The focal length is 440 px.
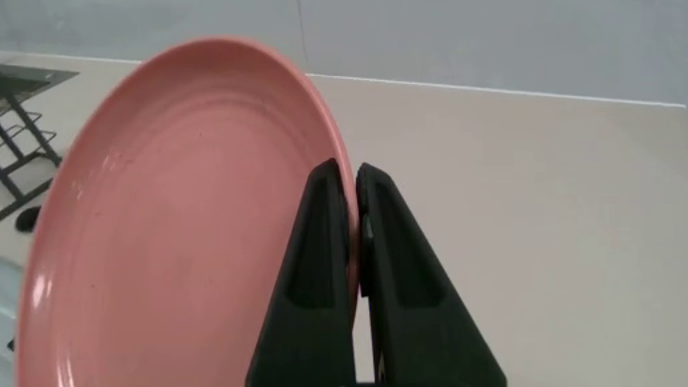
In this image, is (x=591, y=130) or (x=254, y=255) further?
(x=591, y=130)

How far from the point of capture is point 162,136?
17.6cm

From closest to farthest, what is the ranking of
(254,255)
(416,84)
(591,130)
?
(254,255)
(591,130)
(416,84)

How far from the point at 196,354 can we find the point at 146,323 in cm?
2.9

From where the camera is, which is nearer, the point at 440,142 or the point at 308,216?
the point at 308,216

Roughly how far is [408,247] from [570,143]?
0.604m

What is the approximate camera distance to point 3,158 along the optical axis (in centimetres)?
73.9

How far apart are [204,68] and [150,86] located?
0.088ft

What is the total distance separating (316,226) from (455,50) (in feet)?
2.368

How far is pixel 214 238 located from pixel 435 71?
2.296 feet

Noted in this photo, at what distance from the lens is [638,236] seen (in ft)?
1.544

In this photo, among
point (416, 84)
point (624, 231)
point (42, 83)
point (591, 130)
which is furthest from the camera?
point (42, 83)

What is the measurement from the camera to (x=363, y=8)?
0.761 metres

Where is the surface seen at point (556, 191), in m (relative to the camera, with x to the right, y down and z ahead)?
(0.253, -0.002, 0.537)

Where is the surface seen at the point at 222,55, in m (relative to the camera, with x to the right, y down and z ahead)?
(-0.044, -0.049, 0.153)

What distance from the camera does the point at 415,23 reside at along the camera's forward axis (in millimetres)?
742

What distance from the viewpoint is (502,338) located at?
388 mm

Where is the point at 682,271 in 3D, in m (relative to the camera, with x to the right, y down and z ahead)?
(0.318, 0.074, 0.430)

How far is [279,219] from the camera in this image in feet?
0.468

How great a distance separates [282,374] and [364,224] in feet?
0.141

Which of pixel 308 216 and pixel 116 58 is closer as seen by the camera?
pixel 308 216

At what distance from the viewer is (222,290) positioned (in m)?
0.151

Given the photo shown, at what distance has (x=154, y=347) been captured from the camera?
15.9 cm
